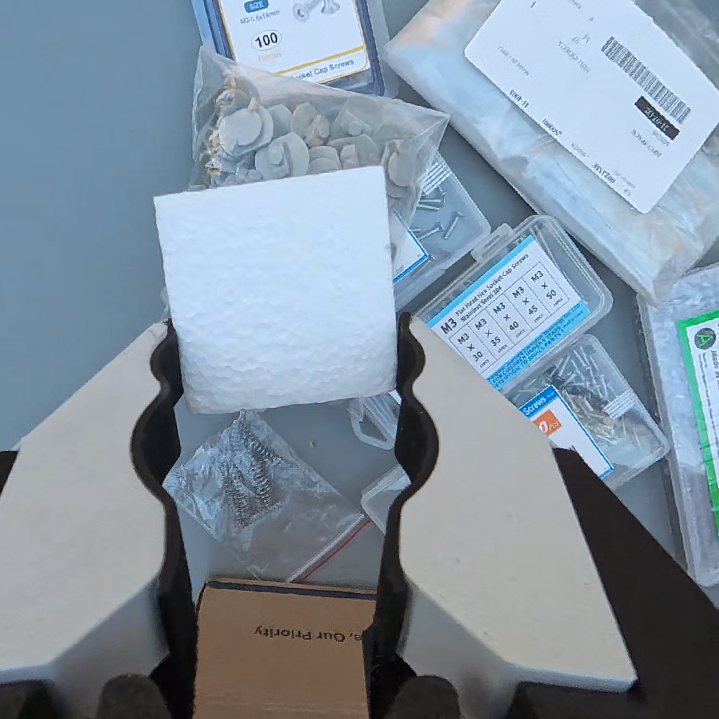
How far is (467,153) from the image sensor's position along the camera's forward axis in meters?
0.301

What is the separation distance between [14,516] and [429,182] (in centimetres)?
25.1

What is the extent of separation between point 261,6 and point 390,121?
0.265ft

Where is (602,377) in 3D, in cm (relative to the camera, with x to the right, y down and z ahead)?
(12.2, 0.9, 31.9)

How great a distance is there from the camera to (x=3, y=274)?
279 mm

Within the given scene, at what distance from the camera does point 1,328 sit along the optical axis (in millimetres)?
283

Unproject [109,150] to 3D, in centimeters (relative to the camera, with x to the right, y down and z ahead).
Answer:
(-12.6, -10.4, 27.7)

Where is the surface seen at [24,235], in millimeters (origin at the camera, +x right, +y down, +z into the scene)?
(-172, -63, 277)

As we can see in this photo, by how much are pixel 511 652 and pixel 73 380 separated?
0.285 m

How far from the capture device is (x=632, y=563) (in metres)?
0.078

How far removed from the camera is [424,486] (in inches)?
3.40

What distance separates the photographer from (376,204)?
0.124 metres

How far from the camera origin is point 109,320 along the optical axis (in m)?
0.291

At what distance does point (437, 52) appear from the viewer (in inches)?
10.61

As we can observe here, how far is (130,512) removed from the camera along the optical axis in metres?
0.077
